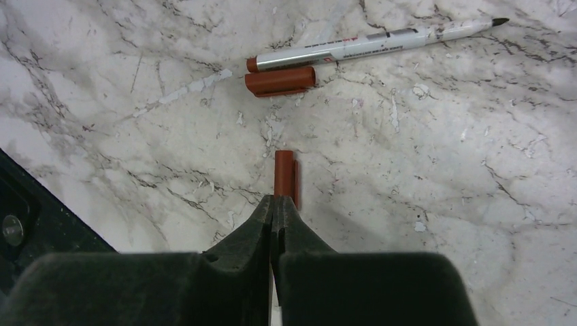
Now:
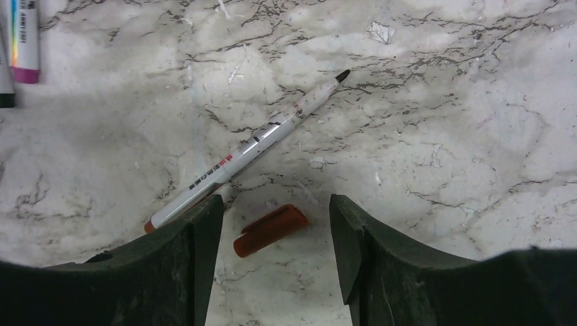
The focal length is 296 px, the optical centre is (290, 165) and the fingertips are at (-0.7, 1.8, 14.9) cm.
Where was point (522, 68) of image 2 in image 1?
out of view
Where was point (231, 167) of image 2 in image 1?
[351, 47]
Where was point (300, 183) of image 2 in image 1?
[394, 99]
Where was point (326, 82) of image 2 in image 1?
[480, 20]
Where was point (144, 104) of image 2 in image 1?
out of view
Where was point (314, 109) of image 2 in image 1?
[453, 37]
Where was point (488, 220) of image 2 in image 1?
[543, 237]
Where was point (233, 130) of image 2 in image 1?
[370, 23]
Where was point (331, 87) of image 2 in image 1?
[482, 24]
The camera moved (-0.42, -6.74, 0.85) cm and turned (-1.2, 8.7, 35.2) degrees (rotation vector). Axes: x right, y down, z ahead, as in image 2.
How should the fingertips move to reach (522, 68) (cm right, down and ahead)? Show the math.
Same point in image 1: out of view, so can't triangulate
Estimated depth ~ 13.3 cm
Right of the camera ~ 10.6 cm
Down from the camera ~ -4.4 cm
Offset = (right, down, depth) - fingertips = (10.6, -4.4, 13.3) - (-0.7, 1.8, 14.9) = (11.3, -6.2, -1.6) cm
Between the fingers? no
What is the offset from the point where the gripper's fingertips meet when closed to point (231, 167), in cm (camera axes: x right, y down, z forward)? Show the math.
Same point in image 1: (351, 47)
Lens distortion: small
Corrected for the turn = (351, 47) rotated by (1.2, -8.7, -35.2) degrees = (227, 40)
Parallax in y = 40 - 167 = -127 px
Pixels from centre = 40 - 165 = -125 px
Depth = (focal length * move down - pixels from centre * move ahead) / parallax = (296 * (-6.74) - (-125) * 0.85) / (-127) = (-1995.04 - (-106.25)) / (-127) = -1888.79 / (-127) = 14.9 cm
Right of the camera = (x - centre x) * depth / focal length = (231 - 290) * 14.9 / 296 = -3.0 cm
Down from the camera = (y - centre y) * depth / focal length = (167 - 165) * 14.9 / 296 = 0.1 cm
Offset = (right, down, depth) - fingertips = (-3.0, 0.1, 14.9) - (-0.7, 1.8, 14.9) = (-2.3, -1.7, 0.0) cm
Between the fingers? maybe
